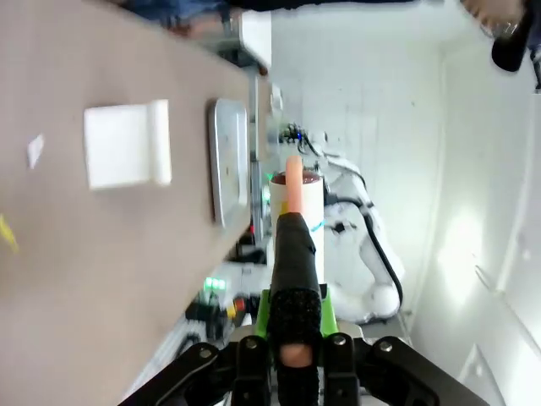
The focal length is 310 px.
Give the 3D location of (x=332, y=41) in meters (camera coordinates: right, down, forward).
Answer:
(0.773, -2.069, 3.392)

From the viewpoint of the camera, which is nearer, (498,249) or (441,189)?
(498,249)

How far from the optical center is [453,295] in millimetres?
2736

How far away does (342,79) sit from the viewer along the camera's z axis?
3.498 metres

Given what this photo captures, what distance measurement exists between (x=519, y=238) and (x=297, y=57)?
10.401 ft

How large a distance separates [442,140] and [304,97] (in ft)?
6.033

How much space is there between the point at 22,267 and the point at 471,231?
3197mm

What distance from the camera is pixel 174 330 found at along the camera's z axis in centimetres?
89.9

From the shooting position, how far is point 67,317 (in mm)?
304

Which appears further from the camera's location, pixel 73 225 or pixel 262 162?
pixel 262 162

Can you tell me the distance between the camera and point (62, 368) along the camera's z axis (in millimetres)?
280

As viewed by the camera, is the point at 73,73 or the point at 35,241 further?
the point at 73,73

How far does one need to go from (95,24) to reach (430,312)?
13.263 ft

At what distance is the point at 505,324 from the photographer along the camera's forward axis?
66.48 inches

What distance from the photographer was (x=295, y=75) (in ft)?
11.815

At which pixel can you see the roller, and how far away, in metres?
(296, 190), 0.207 metres

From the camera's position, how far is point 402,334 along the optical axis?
377.9 centimetres

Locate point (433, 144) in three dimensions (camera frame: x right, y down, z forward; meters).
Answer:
(2.043, -0.797, 3.426)
